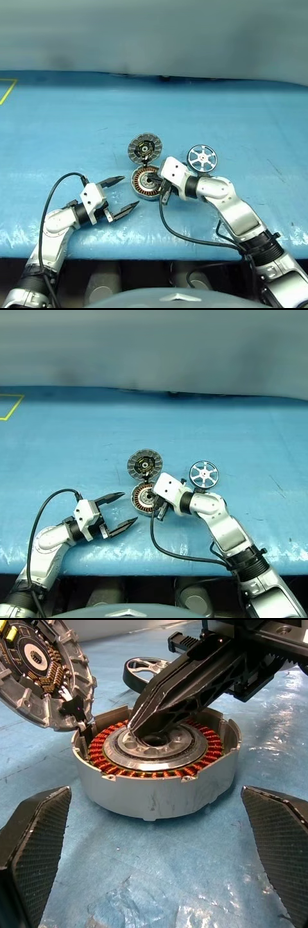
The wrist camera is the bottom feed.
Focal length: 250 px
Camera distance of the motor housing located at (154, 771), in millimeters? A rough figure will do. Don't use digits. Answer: One hundred twenty-nine millimetres.
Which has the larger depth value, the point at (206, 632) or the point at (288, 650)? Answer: The point at (206, 632).
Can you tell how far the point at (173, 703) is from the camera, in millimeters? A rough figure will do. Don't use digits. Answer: One hundred thirty-seven millimetres.
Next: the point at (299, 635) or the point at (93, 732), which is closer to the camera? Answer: The point at (299, 635).
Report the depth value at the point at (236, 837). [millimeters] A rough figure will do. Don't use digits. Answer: One hundred twenty-nine millimetres.
